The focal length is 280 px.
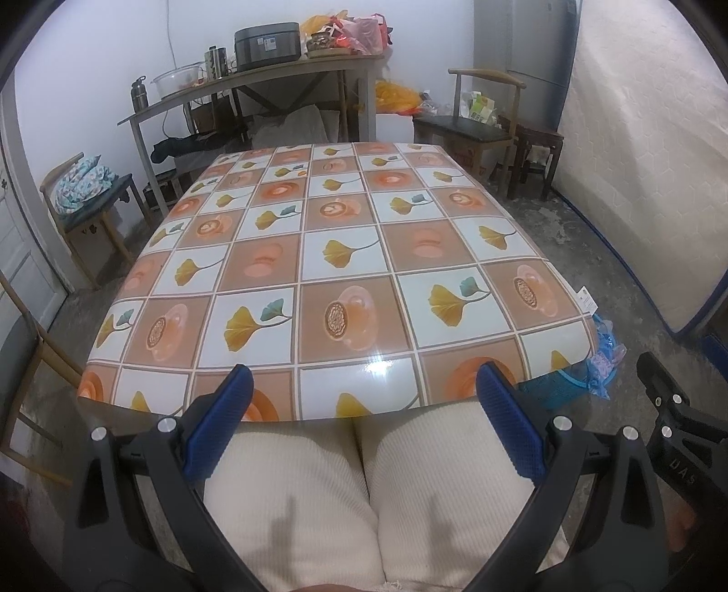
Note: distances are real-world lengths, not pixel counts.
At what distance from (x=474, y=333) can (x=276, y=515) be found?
0.750ft

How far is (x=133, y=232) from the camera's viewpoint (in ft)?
4.579

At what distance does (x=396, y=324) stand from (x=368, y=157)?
0.440 metres

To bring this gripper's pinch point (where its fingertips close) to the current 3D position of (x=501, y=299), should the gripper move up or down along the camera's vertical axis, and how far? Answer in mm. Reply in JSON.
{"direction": "up", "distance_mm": 25}

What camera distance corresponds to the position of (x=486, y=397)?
9.9cm

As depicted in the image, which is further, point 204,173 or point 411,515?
point 204,173

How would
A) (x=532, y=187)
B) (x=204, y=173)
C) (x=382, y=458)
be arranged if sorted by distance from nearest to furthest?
1. (x=382, y=458)
2. (x=204, y=173)
3. (x=532, y=187)

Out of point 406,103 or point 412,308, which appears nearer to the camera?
point 412,308

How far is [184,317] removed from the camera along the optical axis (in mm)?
253

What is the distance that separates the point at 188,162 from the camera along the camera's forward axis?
109.2 cm

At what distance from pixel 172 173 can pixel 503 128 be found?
204.0 cm

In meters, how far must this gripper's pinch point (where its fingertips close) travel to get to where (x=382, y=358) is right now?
0.098

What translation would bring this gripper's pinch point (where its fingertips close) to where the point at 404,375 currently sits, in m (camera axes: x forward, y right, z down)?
(0.085, 0.031, 0.033)

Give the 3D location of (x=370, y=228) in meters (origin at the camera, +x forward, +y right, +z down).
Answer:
(0.357, 0.005, -0.080)

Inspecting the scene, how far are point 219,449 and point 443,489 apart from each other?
0.171 meters

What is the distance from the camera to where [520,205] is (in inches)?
53.97

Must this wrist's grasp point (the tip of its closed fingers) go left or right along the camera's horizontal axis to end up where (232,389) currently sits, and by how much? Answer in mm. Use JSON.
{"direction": "left", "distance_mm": 51}

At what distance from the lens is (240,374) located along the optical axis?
102mm

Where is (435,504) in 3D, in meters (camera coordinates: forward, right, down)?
(0.160, 0.052, 0.161)

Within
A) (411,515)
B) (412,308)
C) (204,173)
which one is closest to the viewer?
(411,515)

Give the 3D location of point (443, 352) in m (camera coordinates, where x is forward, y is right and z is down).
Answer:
(0.227, 0.066, 0.053)

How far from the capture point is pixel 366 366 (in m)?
0.221

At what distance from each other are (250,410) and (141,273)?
276 mm

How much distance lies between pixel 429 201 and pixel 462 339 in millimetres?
250

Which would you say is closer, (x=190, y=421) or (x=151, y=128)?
(x=190, y=421)

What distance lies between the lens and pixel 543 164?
1.226 metres

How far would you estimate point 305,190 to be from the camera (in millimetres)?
450
